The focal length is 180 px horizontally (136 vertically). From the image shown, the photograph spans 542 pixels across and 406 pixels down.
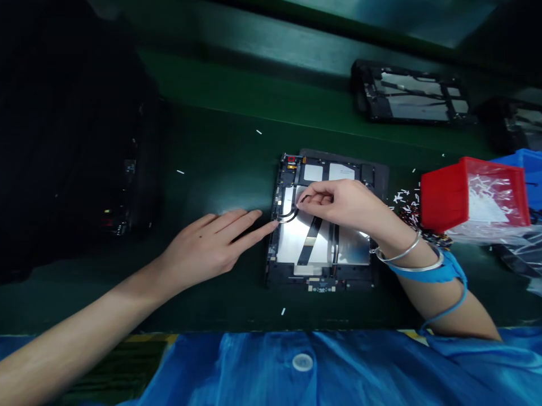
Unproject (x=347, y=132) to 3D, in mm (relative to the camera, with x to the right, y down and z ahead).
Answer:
(127, -156, 281)

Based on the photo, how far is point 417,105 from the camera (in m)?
0.307

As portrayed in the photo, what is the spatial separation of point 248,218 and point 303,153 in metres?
0.154

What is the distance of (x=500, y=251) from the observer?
0.282 m

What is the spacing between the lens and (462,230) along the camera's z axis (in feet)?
0.726

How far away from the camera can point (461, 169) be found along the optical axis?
0.220m

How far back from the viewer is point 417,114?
0.300 metres

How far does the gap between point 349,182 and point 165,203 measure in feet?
0.748

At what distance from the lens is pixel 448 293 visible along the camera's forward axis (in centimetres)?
17.8

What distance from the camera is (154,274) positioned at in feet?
0.590

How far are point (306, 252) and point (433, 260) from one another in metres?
0.131

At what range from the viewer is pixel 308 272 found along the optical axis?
0.730 ft

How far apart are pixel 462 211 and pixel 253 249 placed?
0.913 ft

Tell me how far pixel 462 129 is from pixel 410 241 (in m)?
0.378

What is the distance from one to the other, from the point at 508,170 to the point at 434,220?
0.471 ft

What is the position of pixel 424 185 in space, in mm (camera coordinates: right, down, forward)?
(258, -39, 276)

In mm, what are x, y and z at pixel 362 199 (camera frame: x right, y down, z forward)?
(92, -5, 171)

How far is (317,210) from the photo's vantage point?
19.1cm
